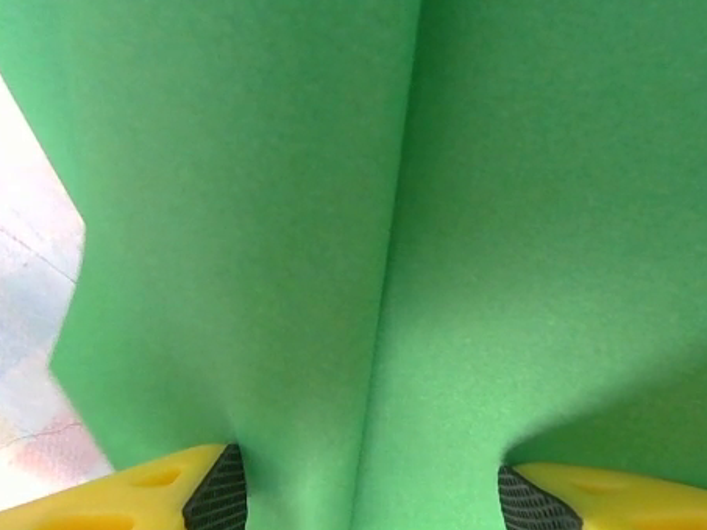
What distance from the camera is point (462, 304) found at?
71mm

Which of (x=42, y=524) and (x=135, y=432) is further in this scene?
(x=135, y=432)

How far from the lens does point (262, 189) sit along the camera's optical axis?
0.227 feet

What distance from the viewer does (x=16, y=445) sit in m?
0.167

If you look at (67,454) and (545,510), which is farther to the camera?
(67,454)

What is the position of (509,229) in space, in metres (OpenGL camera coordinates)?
(0.017, 0.004, -0.064)

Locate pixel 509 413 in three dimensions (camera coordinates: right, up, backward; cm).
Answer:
(1.9, -1.8, -7.6)

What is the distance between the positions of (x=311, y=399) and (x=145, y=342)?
2.5 cm

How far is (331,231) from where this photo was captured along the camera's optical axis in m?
0.070

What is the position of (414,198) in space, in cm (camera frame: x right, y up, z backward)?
(0.7, 0.7, -6.6)

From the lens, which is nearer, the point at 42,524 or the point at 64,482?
the point at 42,524

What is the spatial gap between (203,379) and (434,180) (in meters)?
0.046

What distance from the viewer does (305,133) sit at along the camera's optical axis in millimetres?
64

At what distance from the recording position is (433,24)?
0.057m

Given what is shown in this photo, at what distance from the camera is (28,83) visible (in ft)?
0.246

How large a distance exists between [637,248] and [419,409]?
35 mm

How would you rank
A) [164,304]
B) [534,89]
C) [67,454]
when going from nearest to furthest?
[534,89] → [164,304] → [67,454]

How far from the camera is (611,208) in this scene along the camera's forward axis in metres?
0.060

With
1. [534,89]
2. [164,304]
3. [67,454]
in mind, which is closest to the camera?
[534,89]

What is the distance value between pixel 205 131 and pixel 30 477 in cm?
15.5

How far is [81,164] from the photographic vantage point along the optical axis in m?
0.077

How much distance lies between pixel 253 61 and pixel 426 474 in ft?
0.194

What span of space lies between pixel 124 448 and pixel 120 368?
1.7cm
